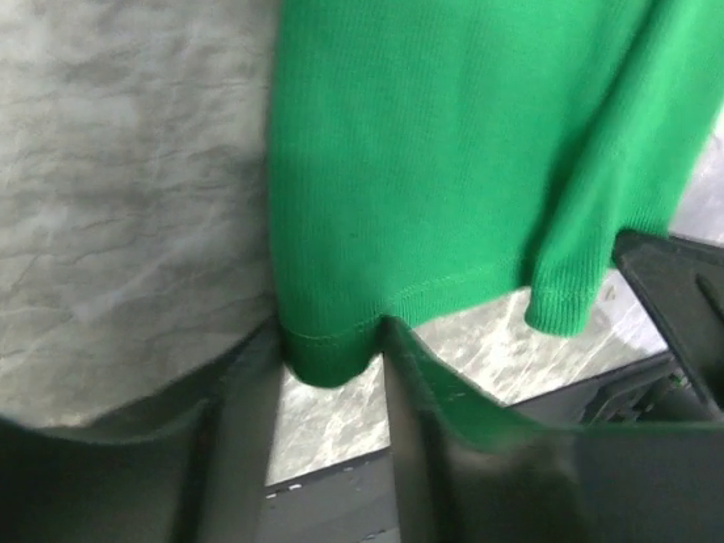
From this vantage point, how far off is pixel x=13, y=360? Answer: Pixel x=13, y=360 sits about 111 mm away.
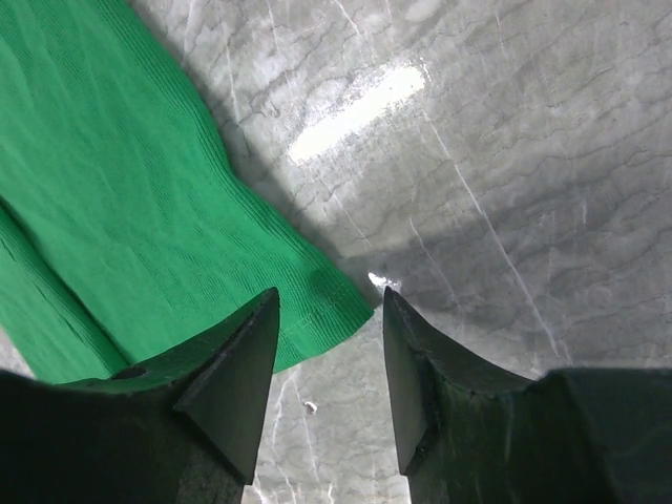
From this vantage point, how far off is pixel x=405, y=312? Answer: Pixel x=405, y=312 sits about 118 mm away.
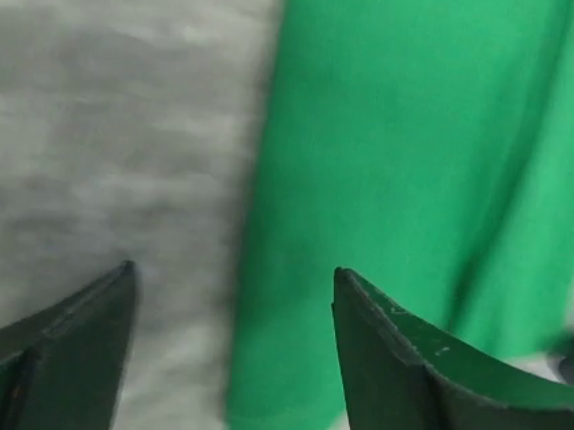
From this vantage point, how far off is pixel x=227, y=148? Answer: Pixel x=227, y=148 sits about 152 mm away.
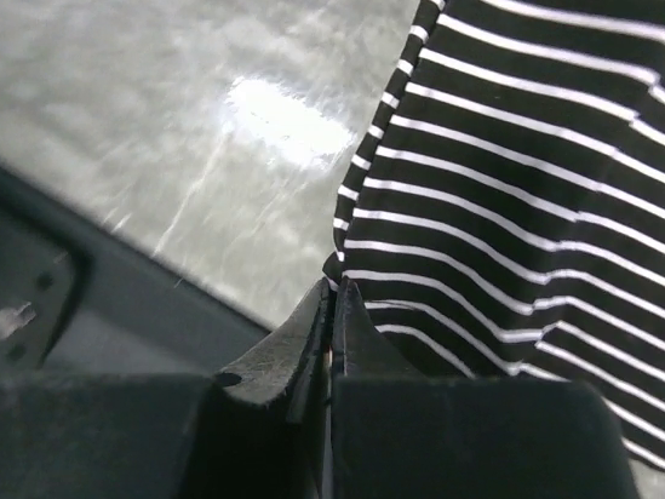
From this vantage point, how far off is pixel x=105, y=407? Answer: Pixel x=105, y=407 sits about 34 mm away.
